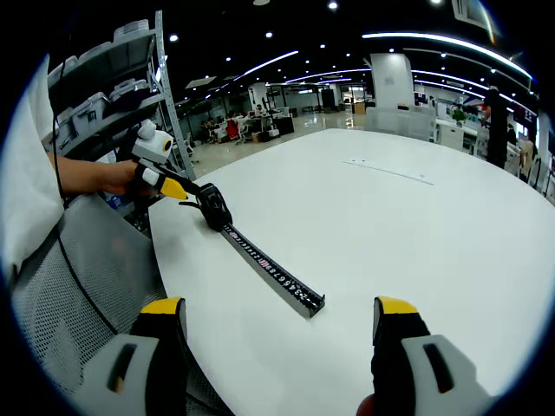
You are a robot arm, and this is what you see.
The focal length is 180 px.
depth to pixel (215, 87): 5.000 meters
closest between pixel (244, 130) and pixel (421, 282): pixel (421, 282)
pixel (345, 334) z distance from camera: 0.156 meters
lens-to-pixel (370, 173) distance: 0.454 meters
camera depth of pixel (245, 185): 0.526 meters
pixel (405, 309) distance from lens: 0.077 meters
